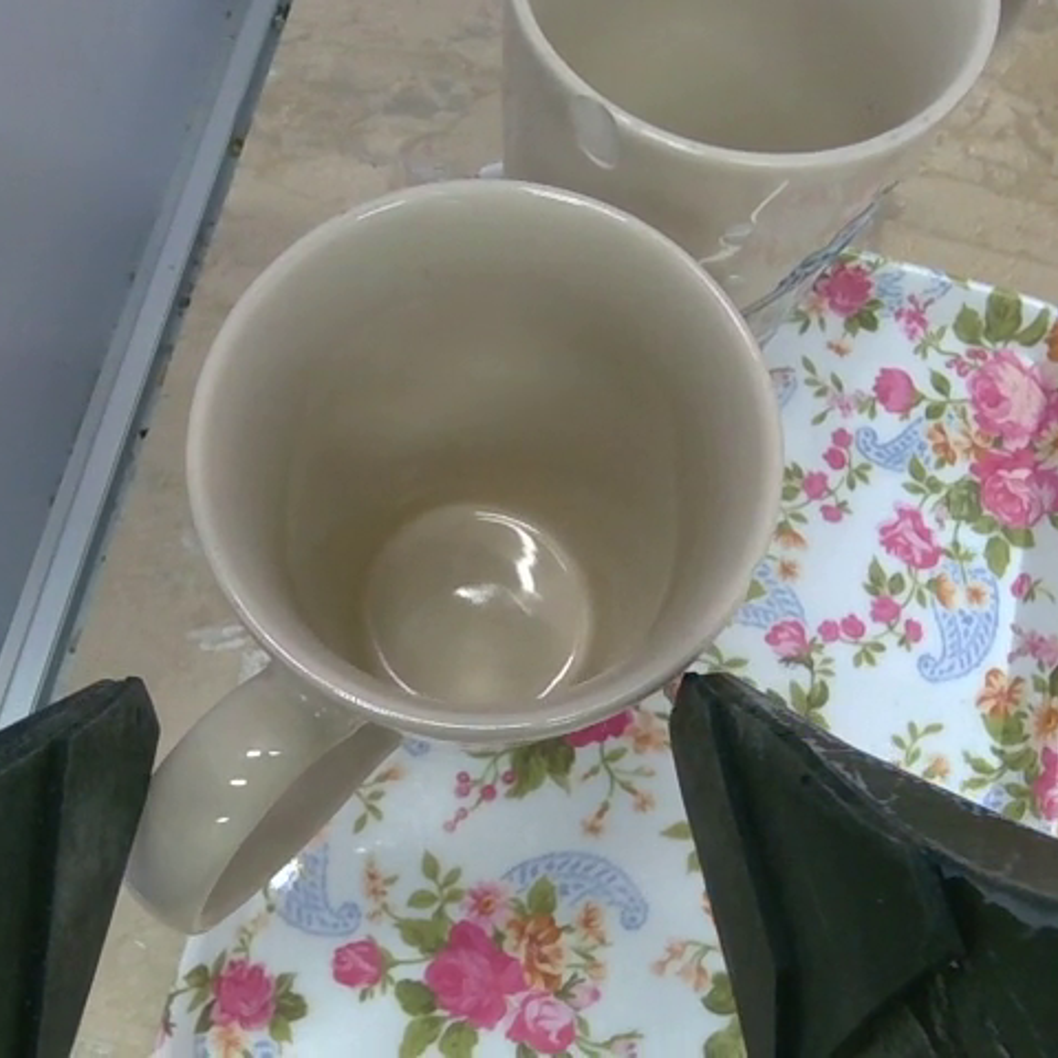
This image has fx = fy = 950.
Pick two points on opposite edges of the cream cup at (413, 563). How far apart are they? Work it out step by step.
Actual span: about 8.4 cm
Edges: (260, 276), (510, 744)
Span in pixels = sqrt((510 - 260)^2 + (744 - 276)^2) = 531 px
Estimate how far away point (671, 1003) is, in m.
0.249
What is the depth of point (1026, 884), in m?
0.068
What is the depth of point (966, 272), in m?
0.321
